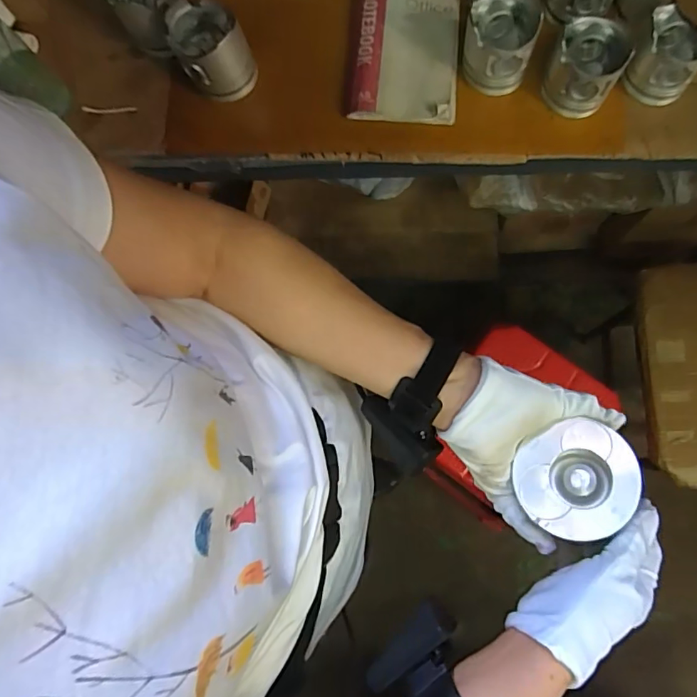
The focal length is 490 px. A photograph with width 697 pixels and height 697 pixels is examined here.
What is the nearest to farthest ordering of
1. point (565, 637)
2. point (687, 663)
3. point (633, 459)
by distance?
point (565, 637) → point (633, 459) → point (687, 663)

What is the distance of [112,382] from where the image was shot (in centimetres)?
19.4

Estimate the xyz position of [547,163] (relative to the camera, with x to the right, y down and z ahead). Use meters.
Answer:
(0.282, -0.260, 0.657)

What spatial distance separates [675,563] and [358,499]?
3.526 feet

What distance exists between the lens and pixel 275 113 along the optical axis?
0.694 metres

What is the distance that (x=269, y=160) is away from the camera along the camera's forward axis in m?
0.695

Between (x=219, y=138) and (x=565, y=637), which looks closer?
(x=565, y=637)

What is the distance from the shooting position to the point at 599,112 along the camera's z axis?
2.077 feet

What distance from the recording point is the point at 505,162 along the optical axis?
2.128ft

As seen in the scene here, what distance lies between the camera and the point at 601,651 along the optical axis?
299mm

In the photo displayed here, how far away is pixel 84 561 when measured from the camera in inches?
7.14

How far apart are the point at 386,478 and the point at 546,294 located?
62.9 cm

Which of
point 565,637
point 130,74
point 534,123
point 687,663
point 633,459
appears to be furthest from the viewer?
point 687,663

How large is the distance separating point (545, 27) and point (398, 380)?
0.599 m

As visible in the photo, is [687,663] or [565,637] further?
[687,663]

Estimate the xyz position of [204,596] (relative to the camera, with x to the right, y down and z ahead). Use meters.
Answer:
(-0.058, 0.103, 0.217)

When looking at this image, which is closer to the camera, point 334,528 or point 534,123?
point 334,528

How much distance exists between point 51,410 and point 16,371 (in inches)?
0.64

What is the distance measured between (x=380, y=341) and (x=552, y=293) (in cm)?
103.9

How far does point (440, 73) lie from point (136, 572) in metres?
0.665

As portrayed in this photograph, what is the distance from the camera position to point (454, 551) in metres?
1.145

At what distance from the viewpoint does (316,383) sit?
0.392 metres

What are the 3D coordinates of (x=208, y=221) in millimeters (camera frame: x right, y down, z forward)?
(-89, -84, 334)
